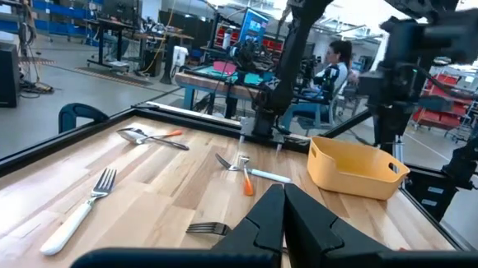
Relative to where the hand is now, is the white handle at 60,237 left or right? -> left
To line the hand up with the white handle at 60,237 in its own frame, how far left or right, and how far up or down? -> Left by 236 mm / down by 138 mm
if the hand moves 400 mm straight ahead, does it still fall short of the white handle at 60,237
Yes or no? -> No
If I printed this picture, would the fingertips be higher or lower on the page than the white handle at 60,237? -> Higher
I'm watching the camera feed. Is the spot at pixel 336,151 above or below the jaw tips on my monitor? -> Above
